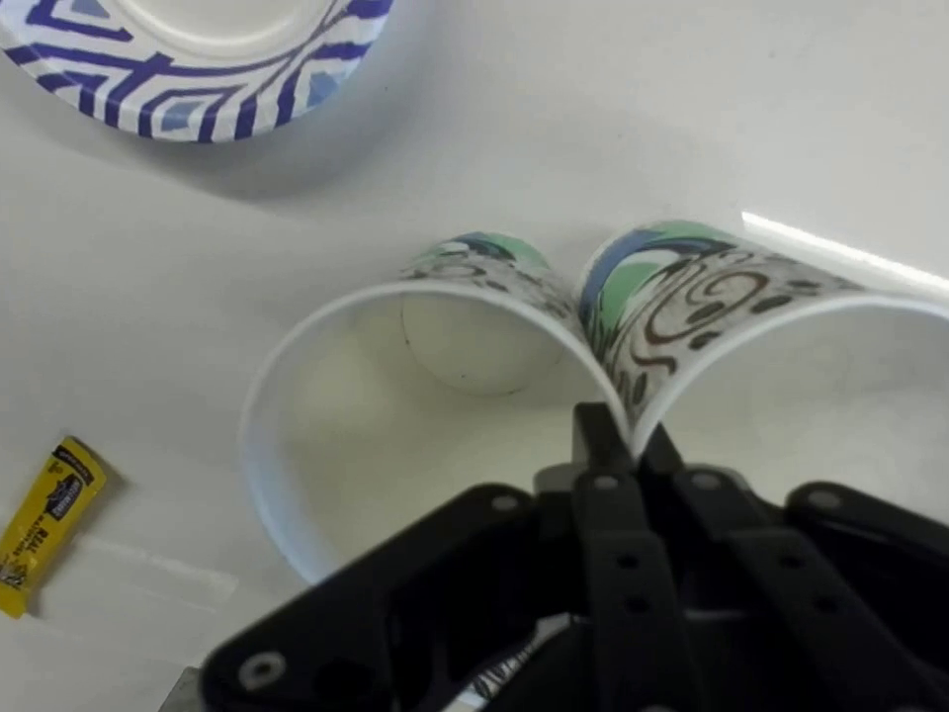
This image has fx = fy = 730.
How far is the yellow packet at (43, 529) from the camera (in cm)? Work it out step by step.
True span ≈ 2.7 cm
Edge pixels: (16, 511), (66, 544)
Apparent span = sqrt((66 - 16)^2 + (544 - 511)^2) = 60 px
Depth = focal length * true span / apparent span = 730 * 2.7 / 60 = 32.9 cm
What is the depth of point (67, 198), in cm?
27.9
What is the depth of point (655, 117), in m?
0.250
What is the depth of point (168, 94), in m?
0.233
